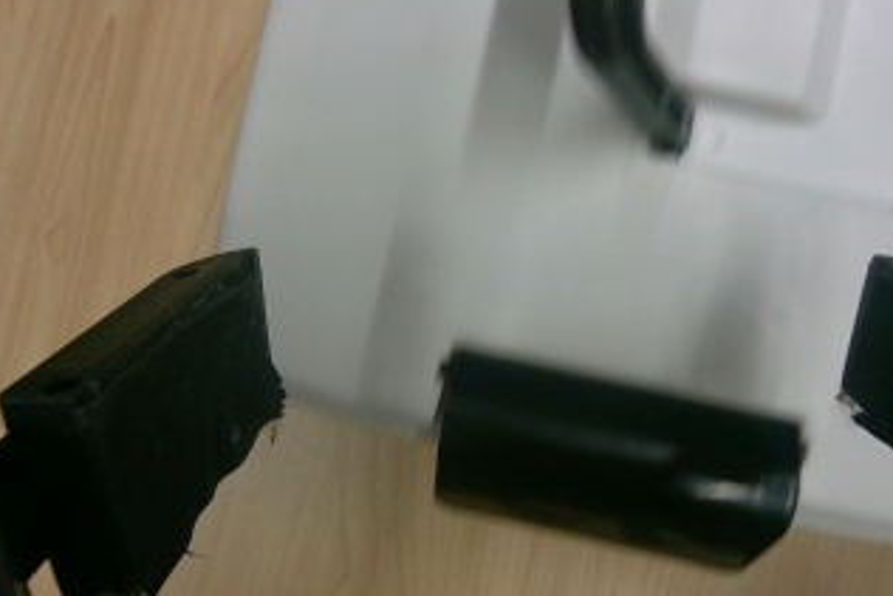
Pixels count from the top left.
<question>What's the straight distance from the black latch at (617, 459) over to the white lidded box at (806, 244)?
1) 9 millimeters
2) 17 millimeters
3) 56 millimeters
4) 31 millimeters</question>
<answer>3</answer>
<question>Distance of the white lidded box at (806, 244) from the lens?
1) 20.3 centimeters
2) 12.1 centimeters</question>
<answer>2</answer>
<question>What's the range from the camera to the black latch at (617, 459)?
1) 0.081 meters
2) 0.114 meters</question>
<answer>2</answer>
